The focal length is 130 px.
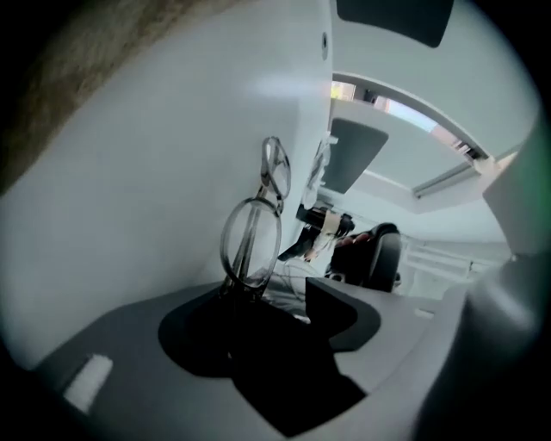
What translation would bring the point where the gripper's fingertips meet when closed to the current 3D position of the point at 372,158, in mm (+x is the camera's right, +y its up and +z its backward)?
(487, 358, -408)

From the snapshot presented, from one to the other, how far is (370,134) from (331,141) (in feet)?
0.599

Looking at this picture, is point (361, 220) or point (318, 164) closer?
point (318, 164)

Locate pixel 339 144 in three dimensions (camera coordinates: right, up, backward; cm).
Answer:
(33.3, 37.4, -55.2)

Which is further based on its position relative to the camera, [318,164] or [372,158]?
[372,158]

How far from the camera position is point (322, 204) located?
1805 mm

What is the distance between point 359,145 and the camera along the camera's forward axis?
49.5cm

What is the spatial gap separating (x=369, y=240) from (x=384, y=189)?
50.09 inches

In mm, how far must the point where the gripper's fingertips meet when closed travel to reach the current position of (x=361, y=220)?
2474

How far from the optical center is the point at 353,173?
728 millimetres

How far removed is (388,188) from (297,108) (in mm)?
1357

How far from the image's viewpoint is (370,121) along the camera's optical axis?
20.95 inches

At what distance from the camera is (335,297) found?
0.198 feet

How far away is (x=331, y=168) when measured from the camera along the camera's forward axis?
2.594 ft

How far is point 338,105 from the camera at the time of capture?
53.9 cm

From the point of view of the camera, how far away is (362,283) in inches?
5.79

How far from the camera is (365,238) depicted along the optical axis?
163 millimetres

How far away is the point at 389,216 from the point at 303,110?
5.907ft

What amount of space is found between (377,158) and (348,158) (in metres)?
0.486

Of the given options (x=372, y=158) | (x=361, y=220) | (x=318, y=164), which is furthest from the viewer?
(x=361, y=220)

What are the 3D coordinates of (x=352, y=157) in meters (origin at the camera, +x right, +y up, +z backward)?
(0.427, 0.333, -0.593)

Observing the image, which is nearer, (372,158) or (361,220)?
(372,158)

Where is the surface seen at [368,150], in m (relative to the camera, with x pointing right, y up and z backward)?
(0.450, 0.326, -0.490)

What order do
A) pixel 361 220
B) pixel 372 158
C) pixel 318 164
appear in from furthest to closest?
pixel 361 220 → pixel 372 158 → pixel 318 164

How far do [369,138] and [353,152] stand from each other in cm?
13.1
